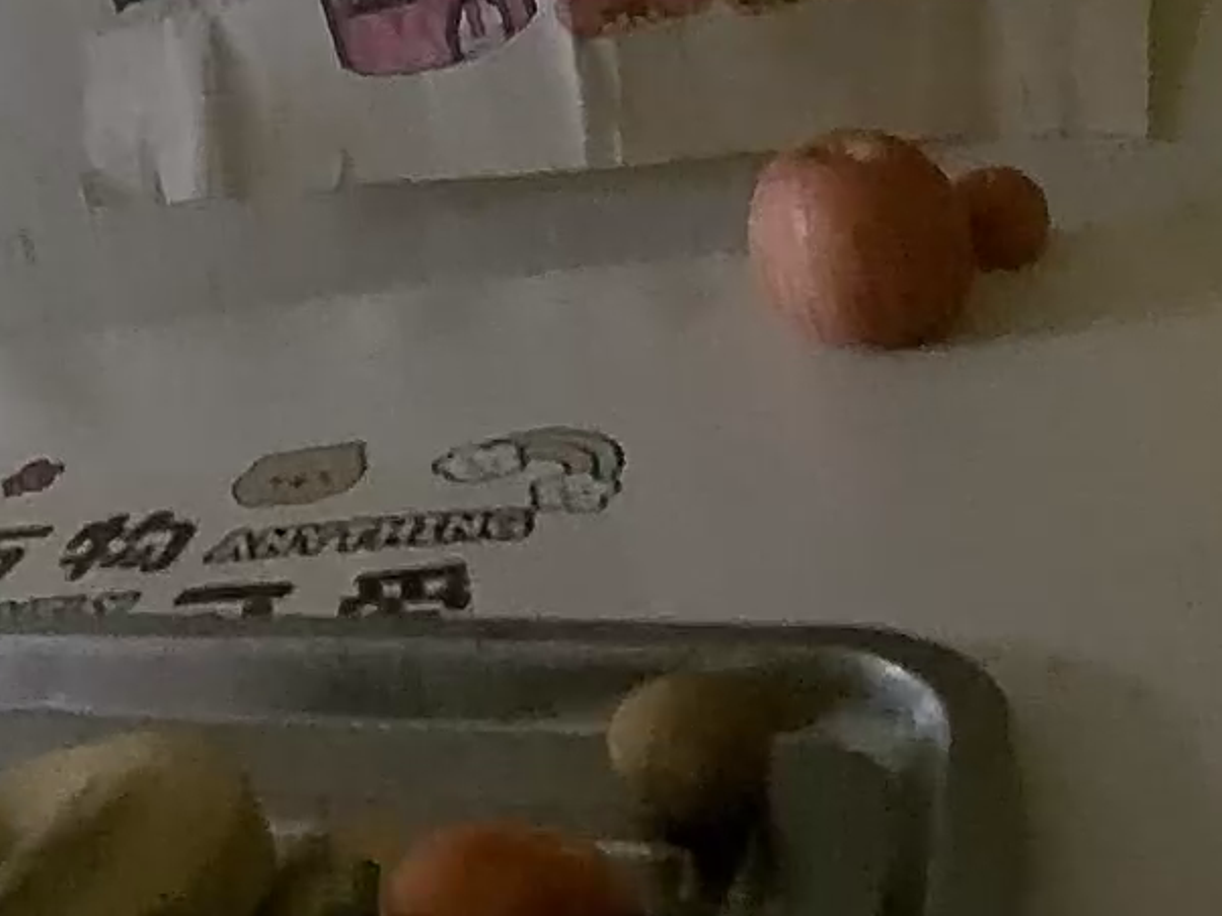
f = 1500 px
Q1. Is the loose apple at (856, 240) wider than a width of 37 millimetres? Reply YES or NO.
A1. YES

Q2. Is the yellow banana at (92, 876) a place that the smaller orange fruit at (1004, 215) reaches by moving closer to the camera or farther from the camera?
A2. closer

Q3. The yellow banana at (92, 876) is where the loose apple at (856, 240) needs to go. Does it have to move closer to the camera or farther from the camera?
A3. closer

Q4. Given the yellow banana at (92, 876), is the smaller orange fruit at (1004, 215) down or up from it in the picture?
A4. up

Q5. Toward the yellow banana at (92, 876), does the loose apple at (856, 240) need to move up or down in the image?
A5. down

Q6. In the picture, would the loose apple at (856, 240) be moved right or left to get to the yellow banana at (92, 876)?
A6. left

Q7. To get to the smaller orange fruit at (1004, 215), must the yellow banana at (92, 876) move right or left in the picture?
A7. right

